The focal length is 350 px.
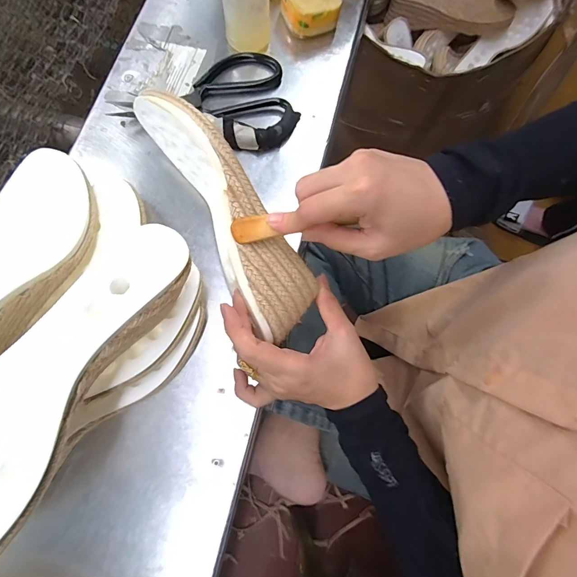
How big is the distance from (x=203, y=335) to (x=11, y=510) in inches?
6.68

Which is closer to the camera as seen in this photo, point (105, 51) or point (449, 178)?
point (449, 178)

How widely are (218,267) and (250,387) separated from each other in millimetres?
114

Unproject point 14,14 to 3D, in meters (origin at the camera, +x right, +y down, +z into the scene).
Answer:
(-0.360, -0.360, 0.417)

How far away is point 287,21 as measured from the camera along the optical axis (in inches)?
15.27

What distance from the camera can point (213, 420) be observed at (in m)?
0.300

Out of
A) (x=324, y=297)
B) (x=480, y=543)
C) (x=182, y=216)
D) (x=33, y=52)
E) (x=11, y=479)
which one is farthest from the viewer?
(x=33, y=52)

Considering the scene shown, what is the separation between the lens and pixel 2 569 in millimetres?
267

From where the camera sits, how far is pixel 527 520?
19.0 cm

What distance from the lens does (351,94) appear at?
2.404ft

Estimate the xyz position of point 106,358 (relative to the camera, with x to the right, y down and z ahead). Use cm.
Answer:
(-11.3, 4.2, 21.1)

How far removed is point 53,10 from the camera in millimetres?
423

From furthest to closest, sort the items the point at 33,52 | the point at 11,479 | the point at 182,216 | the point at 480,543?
the point at 33,52
the point at 182,216
the point at 480,543
the point at 11,479

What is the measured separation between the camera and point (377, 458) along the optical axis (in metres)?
0.277

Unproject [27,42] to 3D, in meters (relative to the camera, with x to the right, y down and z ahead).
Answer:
(-0.333, -0.313, 0.407)

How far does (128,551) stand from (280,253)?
261mm

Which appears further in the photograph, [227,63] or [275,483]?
[275,483]

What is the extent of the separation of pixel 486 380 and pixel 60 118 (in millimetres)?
504

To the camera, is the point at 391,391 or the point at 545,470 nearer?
the point at 545,470

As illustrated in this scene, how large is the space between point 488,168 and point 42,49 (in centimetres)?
52.3

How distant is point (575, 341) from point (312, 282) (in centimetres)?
17.3

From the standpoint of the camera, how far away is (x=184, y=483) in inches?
11.35

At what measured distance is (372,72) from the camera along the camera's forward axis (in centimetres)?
66.3
